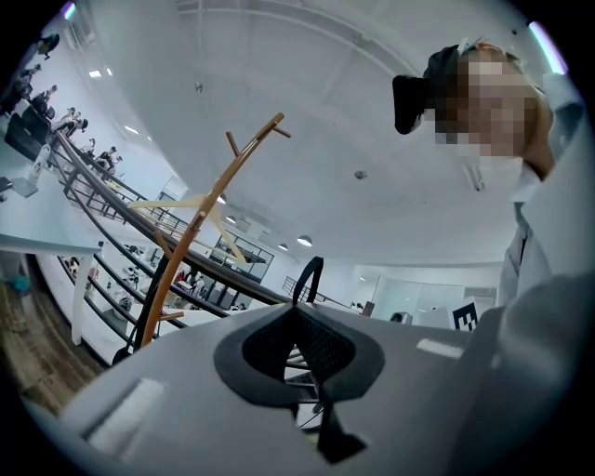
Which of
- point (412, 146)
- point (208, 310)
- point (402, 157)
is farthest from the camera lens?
point (402, 157)

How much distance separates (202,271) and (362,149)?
9.055 feet

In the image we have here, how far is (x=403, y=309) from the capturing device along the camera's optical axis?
315.0 cm

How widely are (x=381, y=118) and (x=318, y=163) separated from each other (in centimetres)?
149.6

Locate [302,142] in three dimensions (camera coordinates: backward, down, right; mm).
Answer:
(-2477, -1825, 157)

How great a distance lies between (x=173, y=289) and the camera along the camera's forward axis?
0.578 meters

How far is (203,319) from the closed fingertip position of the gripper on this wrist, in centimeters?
240.0

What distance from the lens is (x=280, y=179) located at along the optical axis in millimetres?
3728

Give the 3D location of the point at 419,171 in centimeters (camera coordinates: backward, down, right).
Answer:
(-183.2, -110.3, 216.0)

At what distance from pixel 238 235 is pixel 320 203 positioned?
461.3 centimetres

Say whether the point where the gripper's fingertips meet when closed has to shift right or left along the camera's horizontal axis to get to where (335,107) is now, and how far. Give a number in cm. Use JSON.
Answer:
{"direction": "right", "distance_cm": 60.5}

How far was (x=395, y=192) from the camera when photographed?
96.78 inches

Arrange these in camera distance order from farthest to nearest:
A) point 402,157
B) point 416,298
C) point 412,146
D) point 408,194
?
point 416,298 > point 408,194 > point 402,157 > point 412,146

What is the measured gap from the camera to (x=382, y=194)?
267.3 cm

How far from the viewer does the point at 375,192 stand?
2735mm

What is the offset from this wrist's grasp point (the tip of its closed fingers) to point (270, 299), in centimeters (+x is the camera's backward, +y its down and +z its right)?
(-59.7, 29.2, -13.9)

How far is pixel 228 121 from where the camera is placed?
243.5 cm

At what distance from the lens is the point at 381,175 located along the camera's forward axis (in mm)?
2310

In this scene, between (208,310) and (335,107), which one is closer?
(208,310)

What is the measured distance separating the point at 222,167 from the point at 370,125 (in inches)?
158.30

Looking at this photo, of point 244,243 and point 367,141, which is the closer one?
point 367,141

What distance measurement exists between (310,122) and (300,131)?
29.5cm

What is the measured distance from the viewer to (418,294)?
3.024m

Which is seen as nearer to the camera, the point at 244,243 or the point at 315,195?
the point at 315,195

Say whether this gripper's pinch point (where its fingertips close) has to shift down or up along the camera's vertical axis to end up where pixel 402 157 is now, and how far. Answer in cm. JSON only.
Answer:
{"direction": "up", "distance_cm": 134.6}

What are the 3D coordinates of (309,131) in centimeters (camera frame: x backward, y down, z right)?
(-221.3, -188.8, 26.3)

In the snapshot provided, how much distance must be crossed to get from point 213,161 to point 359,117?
389.5 cm
